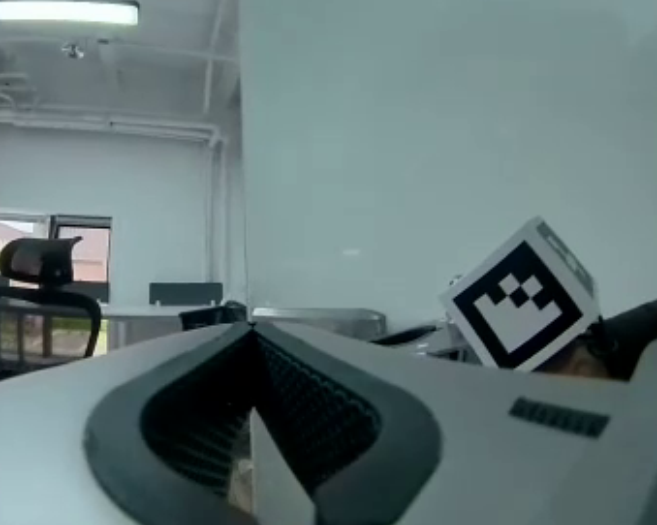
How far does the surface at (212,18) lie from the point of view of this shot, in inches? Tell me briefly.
The estimated depth of the surface at (212,18) from the camera is 86.2 in.
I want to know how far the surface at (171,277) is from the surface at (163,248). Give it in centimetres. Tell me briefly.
Measured in 3D, the distance from the surface at (171,277) to the surface at (163,248) is 36.2 cm.
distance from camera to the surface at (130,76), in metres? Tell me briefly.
Looking through the camera, the surface at (130,76) is about 2.698 m away.
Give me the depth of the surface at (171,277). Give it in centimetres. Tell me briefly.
From where the picture was taken, the surface at (171,277) is about 315.5 cm away.
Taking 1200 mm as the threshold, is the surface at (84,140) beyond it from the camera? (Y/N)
Y.
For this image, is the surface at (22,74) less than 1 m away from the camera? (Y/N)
N.
